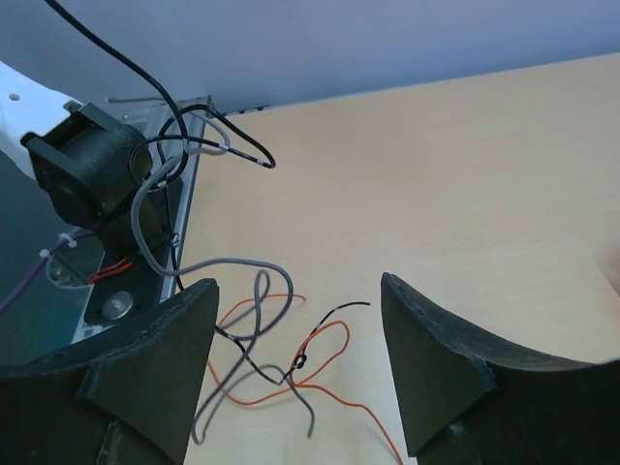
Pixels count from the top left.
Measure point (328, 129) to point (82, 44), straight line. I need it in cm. approximately 38.1 centimeters
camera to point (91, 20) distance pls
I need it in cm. approximately 52.4 centimeters
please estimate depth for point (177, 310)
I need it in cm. approximately 10.6 centimeters
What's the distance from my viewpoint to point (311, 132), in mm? approximately 514 millimeters
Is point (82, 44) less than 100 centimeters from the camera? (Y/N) Y
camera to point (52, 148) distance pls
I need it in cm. approximately 29.3 centimeters
